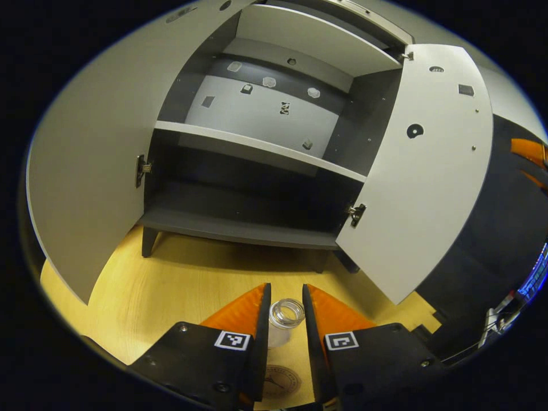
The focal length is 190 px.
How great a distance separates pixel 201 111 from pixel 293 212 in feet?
1.470

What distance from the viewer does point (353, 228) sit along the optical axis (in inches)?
15.05

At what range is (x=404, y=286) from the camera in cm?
23.4

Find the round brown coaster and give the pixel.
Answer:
[279, 381]

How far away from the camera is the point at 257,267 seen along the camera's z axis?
45.1cm

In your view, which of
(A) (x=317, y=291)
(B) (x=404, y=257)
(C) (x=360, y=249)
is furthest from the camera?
(C) (x=360, y=249)

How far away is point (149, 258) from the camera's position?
1.126ft

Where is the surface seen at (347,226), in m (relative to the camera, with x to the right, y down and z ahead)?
(0.171, 0.055, 0.396)

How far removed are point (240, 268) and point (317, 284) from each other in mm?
213

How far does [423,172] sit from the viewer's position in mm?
241

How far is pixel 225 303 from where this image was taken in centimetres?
32.0

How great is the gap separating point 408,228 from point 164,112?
52.0 cm

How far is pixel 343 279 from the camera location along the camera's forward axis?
493 millimetres

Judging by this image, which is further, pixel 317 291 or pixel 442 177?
pixel 442 177

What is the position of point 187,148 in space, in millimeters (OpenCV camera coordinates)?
(-265, -196, 486)

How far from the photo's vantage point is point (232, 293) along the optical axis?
1.147ft

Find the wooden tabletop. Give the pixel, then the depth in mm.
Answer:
(192, 285), 331 mm

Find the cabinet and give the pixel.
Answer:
(244, 194)

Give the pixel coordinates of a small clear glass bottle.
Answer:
[286,321]

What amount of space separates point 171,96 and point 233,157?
29.4 centimetres

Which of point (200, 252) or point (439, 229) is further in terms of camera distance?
point (200, 252)
